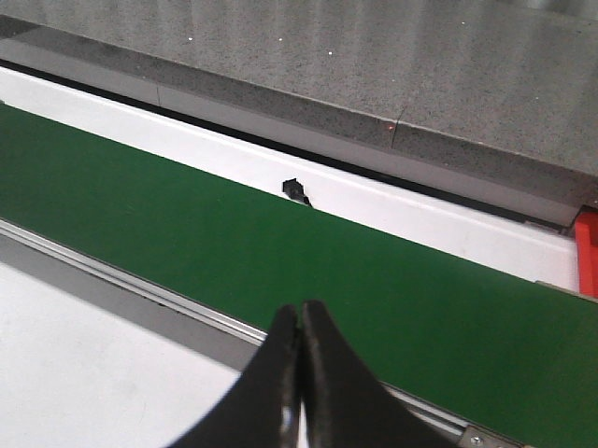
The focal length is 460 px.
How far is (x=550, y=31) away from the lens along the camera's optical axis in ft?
2.70

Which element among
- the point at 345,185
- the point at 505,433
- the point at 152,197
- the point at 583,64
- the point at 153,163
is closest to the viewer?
the point at 505,433

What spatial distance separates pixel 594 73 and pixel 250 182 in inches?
21.26

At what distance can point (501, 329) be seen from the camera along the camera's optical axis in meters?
0.35

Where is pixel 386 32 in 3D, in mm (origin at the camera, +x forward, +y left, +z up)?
(760, -148, 298)

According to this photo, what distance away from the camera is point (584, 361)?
33.9 centimetres

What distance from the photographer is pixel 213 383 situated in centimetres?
38.1

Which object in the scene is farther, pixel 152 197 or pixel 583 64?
pixel 583 64

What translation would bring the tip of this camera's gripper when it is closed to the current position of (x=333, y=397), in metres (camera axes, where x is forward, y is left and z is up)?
(-0.044, -0.003, 0.003)

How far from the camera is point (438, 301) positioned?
1.224ft

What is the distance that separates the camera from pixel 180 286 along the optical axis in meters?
0.37

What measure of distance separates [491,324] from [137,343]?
0.967ft

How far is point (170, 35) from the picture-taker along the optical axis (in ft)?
2.27

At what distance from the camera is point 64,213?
0.43 metres

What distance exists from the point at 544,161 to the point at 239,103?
1.229ft

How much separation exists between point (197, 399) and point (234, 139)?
390 millimetres

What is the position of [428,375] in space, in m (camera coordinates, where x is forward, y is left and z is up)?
(0.321, -0.092, -0.113)

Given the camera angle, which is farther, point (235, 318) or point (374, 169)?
point (374, 169)

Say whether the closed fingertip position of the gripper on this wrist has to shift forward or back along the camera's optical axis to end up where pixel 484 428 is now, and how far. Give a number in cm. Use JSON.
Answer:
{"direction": "forward", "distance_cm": 18.0}

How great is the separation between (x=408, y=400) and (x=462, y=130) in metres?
0.33

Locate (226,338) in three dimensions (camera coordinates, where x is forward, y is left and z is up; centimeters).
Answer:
(38.7, 5.8, -10.5)

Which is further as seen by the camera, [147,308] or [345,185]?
[345,185]

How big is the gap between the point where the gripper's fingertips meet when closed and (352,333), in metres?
0.24

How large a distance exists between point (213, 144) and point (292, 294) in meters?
0.35

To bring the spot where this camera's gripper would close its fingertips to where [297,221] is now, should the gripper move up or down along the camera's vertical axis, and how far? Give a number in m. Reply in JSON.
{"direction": "up", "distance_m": 0.024}

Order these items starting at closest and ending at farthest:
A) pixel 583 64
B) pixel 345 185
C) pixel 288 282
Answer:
pixel 288 282, pixel 345 185, pixel 583 64

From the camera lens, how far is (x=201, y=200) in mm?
452
